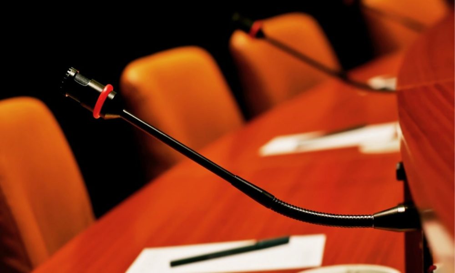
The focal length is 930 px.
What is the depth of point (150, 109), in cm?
154.6
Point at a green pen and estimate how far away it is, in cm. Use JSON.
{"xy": [233, 250], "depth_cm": 99.4}
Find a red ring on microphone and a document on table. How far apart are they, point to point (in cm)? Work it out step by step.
Red ring on microphone: at (102, 100), depth ≈ 80.3 cm
Document on table: at (338, 140), depth ≈ 138.4 cm
Offset in the image plane ≈ 27.6 cm
Depth offset = 138.4 − 80.3 = 58.1 cm
Straight-line distance = √(offset in the image plane² + depth offset²) = √(27.6² + 58.1²) = 64.3 cm
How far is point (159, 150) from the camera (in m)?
1.536
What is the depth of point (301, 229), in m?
1.036
